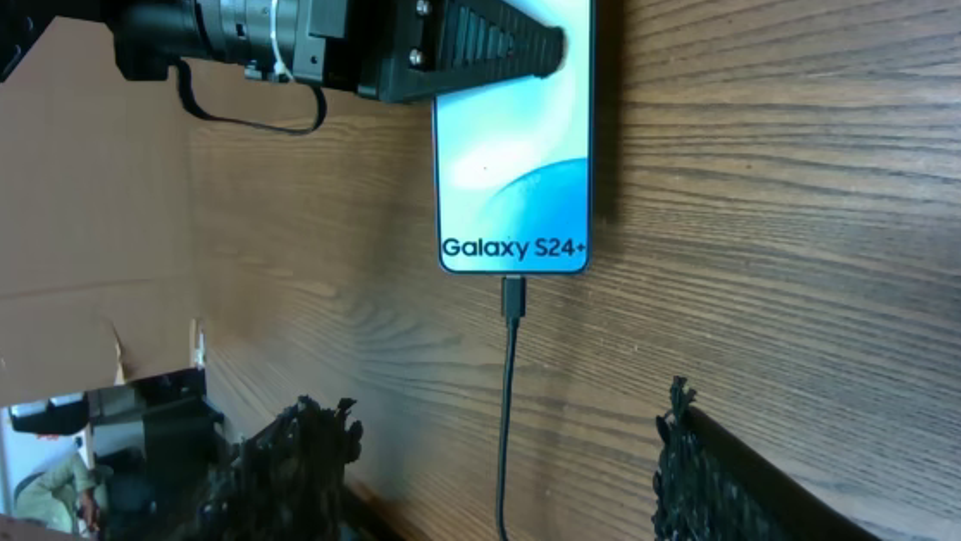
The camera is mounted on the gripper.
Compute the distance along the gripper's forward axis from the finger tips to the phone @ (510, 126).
0.191 meters
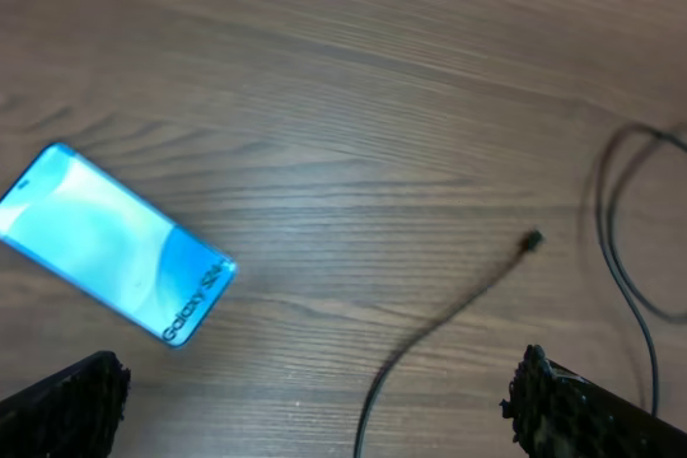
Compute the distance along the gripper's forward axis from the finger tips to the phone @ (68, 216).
0.188 meters
